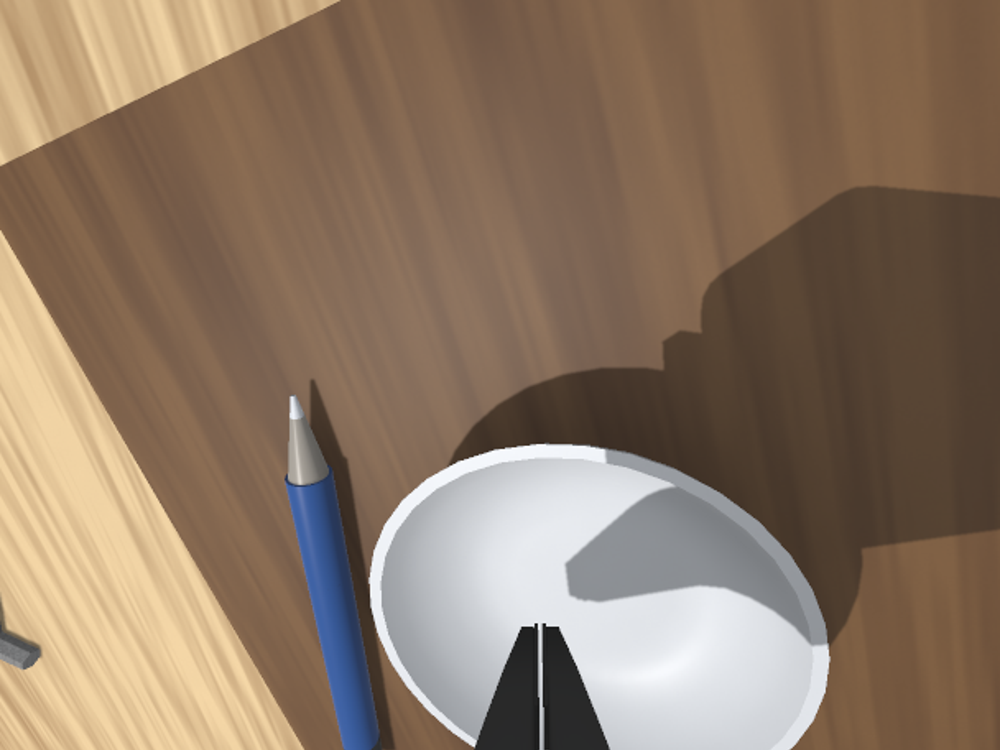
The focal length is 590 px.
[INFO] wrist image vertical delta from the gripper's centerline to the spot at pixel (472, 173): 10.7 centimetres up
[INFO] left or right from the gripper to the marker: Left
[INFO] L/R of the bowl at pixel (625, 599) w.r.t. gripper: Right
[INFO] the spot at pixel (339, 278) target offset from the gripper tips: 4.8 centimetres left, then 8.5 centimetres up, then 1.7 centimetres forward
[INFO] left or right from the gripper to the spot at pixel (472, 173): Left
